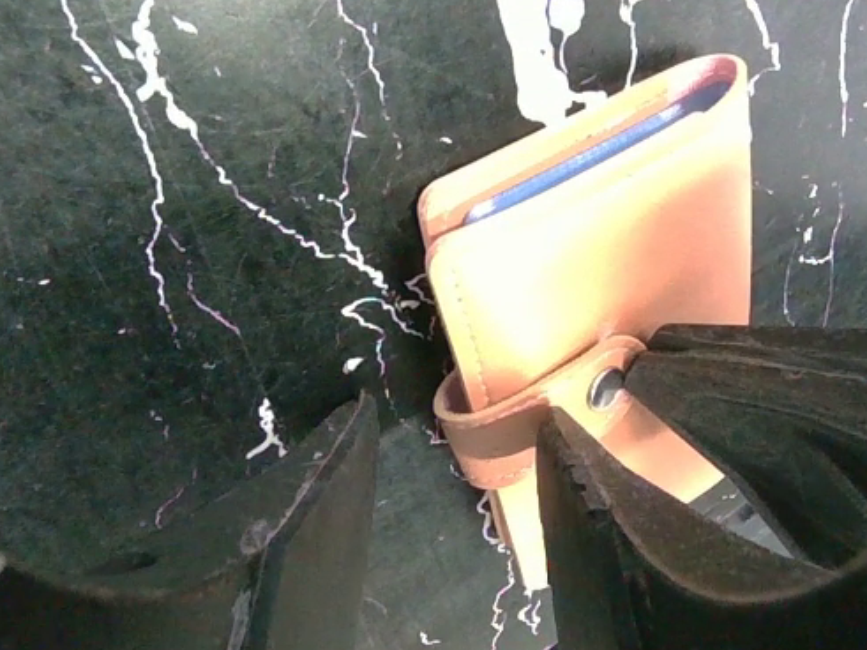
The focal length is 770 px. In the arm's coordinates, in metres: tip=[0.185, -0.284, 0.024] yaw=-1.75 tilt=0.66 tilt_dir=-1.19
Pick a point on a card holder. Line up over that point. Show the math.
Card holder: at (615, 258)
Spot straight below the gripper: (451, 414)
Error right in the picture ≈ 0.032 m
Error up in the picture ≈ 0.028 m
Picture right, in the arm's axes = (cos(yaw), sin(yaw)) = (cos(-1.75), sin(-1.75)) = (-0.178, -0.984)
Picture up, in the arm's axes = (-sin(yaw), cos(yaw)) = (0.984, -0.178)
Move = error right · picture right + error up · picture up = 0.032 · (-0.178, -0.984) + 0.028 · (0.984, -0.178) = (0.022, -0.036) m
New position = tip + move = (0.185, -0.284) + (0.022, -0.036) = (0.207, -0.320) m
Distance to move = √(0.022² + (-0.036)²) = 0.042 m
Lined up already (within 0.02 m)? 0.042 ≥ 0.02, so no
